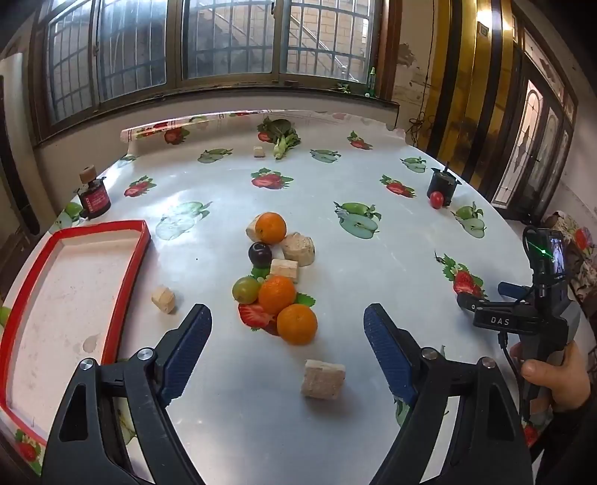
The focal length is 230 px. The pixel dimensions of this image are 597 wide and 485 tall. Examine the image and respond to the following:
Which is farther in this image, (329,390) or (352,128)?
(352,128)

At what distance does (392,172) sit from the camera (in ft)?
1.620

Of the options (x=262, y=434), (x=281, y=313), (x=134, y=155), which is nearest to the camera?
(x=262, y=434)

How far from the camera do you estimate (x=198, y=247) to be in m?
0.273

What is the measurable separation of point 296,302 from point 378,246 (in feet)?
0.474

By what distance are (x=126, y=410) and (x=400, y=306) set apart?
291mm

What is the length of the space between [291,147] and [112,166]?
478 millimetres

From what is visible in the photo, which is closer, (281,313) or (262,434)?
(262,434)

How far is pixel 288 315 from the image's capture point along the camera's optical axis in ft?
0.596

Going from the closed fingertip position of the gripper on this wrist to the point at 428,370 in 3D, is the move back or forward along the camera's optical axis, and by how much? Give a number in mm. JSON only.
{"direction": "back", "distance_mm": 70}

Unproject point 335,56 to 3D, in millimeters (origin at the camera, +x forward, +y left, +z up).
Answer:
(1118, -325, 1249)

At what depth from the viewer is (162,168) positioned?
44.8cm

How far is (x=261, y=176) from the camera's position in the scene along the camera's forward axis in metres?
0.417

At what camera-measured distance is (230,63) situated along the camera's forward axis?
3.597ft

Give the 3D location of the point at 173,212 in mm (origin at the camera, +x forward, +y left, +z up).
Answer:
(326, 176, 50)

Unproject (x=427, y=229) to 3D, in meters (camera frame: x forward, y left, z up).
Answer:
(0.332, -0.233, 0.026)

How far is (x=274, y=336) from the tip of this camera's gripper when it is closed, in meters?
0.082

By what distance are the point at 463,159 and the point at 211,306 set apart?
1.549 metres

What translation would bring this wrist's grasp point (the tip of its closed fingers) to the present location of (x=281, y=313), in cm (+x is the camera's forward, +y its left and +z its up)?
(5.6, 0.4, -2.3)

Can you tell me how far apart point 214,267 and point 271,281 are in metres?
0.083

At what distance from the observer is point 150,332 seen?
0.183 meters

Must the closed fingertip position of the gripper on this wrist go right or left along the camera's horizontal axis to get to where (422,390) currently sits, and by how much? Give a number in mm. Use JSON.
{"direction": "right", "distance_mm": 43}

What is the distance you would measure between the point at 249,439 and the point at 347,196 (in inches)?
14.63

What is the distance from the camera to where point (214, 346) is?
0.600 feet

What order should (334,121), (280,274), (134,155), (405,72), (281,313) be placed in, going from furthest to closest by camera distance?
(405,72)
(334,121)
(134,155)
(280,274)
(281,313)

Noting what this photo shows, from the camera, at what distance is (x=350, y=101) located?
1.146 metres

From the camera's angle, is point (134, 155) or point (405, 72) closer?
point (134, 155)
